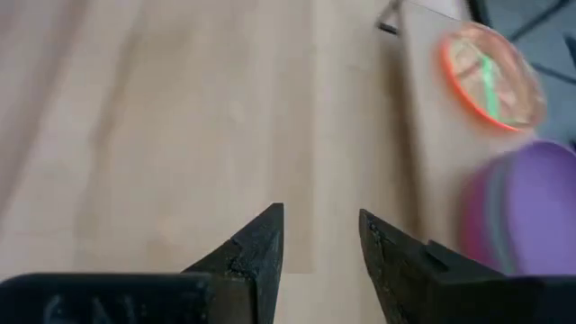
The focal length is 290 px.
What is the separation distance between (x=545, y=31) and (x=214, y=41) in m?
3.369

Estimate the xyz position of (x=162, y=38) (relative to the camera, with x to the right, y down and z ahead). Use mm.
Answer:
(-124, -124, 285)

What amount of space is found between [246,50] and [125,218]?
0.204 metres

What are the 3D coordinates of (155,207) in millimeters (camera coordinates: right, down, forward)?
(-106, 35, 232)

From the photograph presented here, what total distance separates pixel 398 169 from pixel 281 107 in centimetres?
15.1

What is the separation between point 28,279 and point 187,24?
12.44 inches

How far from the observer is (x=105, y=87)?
25.0 centimetres

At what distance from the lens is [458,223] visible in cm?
27.2

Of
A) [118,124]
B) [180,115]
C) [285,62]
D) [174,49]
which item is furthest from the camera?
[285,62]

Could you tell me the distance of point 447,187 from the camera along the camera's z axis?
0.288 meters

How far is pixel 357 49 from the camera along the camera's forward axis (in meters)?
0.377

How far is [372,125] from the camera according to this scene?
34.2 centimetres

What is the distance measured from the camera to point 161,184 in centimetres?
24.0

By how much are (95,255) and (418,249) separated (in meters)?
0.223

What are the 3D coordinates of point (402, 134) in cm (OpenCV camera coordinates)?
(13.9, -3.6, 35.5)

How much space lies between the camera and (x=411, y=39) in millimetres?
350

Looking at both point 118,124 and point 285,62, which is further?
point 285,62

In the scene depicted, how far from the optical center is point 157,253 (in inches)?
8.74

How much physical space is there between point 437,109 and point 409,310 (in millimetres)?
304

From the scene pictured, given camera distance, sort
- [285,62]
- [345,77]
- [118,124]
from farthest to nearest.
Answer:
[345,77], [285,62], [118,124]

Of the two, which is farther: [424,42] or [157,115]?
[424,42]

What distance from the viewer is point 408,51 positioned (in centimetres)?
34.0

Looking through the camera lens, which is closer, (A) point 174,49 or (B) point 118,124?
(B) point 118,124
